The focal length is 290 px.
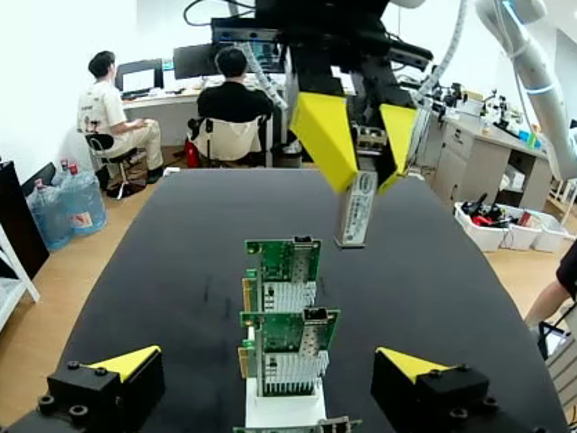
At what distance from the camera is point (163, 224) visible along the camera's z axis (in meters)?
0.513

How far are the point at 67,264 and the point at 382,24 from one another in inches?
76.19

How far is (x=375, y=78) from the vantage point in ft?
0.438

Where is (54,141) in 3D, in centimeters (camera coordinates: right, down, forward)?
(-189.2, -68.1, 177.1)

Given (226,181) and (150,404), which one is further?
(226,181)

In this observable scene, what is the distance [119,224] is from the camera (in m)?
1.786

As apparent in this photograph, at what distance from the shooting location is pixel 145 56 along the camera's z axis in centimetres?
249.3

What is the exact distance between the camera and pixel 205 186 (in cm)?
65.2

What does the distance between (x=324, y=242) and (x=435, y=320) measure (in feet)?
0.734

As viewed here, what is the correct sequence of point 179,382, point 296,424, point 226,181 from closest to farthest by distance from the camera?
point 296,424, point 179,382, point 226,181

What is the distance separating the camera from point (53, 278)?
1285 mm

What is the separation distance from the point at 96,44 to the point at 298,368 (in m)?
3.251

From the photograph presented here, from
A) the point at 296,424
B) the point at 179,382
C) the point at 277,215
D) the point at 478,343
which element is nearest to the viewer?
the point at 296,424

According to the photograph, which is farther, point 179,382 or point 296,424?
point 179,382

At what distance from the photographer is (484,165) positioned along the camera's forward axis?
5.521ft

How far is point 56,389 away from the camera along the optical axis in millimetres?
53

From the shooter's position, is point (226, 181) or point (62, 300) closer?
point (226, 181)

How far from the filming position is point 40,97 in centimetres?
151.3

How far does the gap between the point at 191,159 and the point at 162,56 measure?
136.8cm

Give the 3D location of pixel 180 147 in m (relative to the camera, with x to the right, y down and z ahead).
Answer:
(-1.137, -0.761, 2.910)

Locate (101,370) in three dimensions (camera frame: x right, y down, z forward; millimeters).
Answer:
(-57, 46, 66)

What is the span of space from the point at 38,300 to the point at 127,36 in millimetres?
2725

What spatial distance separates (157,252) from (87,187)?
5.123ft
